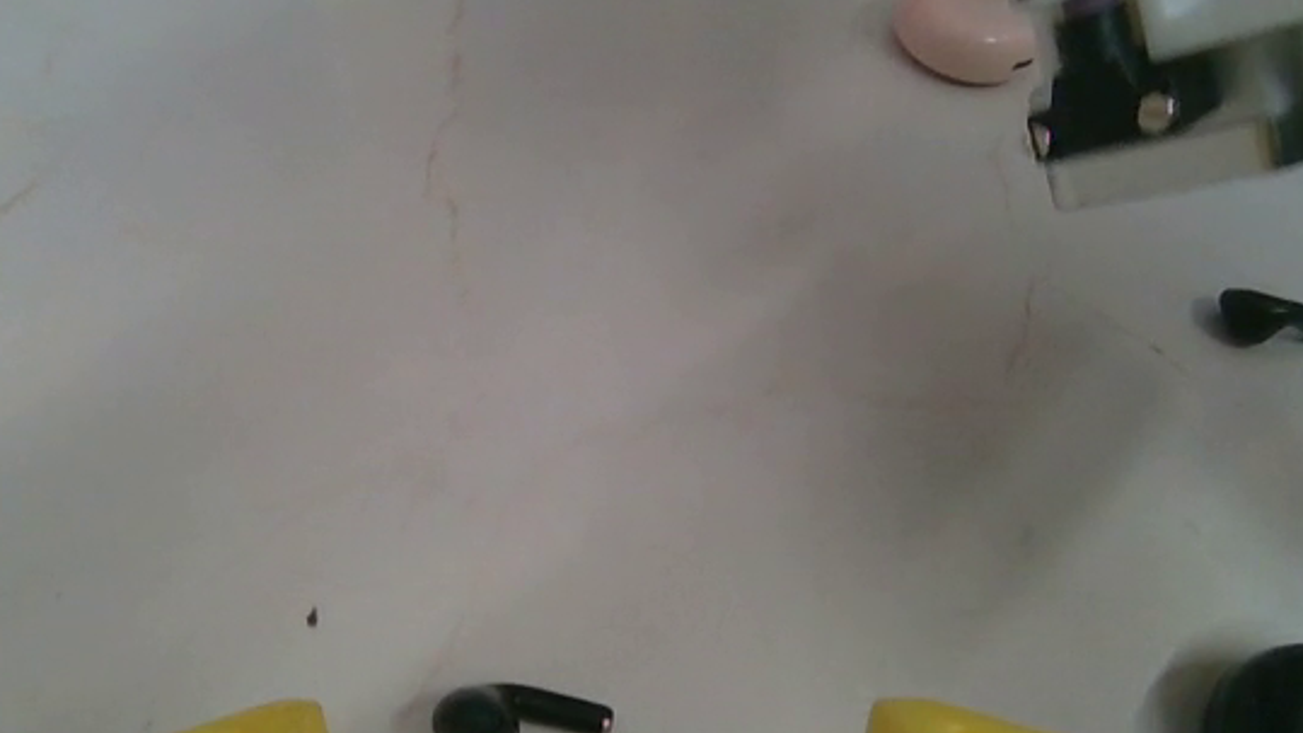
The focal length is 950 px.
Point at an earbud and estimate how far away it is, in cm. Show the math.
Position in the image: (472, 717)
Endpoints: (433, 723), (612, 723)
Apparent size = 612 - 433 = 179 px
Physical size: about 3.3 cm
Depth = focal length * physical size / apparent size = 950 * 3.3 / 179 = 17.5 cm
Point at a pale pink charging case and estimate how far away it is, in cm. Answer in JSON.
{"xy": [960, 27], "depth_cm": 29.6}
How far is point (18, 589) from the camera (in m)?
0.183
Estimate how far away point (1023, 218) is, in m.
0.273
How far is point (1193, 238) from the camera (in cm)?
27.5
